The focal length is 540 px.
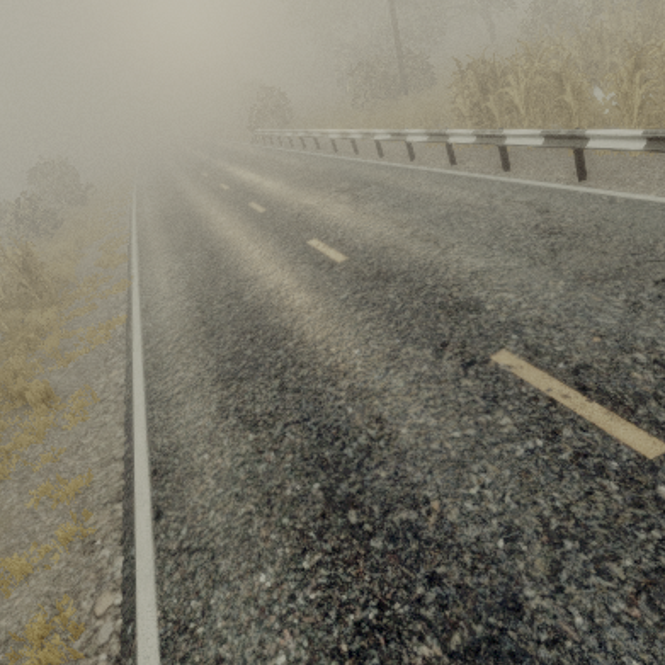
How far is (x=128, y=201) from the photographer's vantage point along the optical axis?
92.8 ft

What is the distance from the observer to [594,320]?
5251mm

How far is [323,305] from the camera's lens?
24.9 ft

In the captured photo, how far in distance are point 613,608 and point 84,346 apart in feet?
31.1

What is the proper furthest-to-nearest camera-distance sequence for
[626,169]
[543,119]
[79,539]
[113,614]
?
[543,119], [626,169], [79,539], [113,614]

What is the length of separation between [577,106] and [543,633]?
1006 centimetres

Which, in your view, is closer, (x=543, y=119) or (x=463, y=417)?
(x=463, y=417)

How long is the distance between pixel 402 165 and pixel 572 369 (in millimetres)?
10192

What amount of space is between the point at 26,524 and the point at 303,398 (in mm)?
3324

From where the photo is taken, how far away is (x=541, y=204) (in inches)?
328

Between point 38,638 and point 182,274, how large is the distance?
8145 mm

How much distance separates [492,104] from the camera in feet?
41.3

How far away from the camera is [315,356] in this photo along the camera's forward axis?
642 centimetres

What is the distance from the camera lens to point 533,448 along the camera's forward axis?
4124 millimetres

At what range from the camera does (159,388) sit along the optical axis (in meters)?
7.25

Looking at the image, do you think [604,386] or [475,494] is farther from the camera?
[604,386]

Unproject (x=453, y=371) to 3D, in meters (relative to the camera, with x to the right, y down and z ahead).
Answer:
(1.13, 0.36, 5.26)

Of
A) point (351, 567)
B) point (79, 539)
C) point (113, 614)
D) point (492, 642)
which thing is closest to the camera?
point (492, 642)

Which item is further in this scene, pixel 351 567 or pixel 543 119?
pixel 543 119

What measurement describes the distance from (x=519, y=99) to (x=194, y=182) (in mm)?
16033

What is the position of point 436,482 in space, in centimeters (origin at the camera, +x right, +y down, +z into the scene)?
(76, 110, 415)
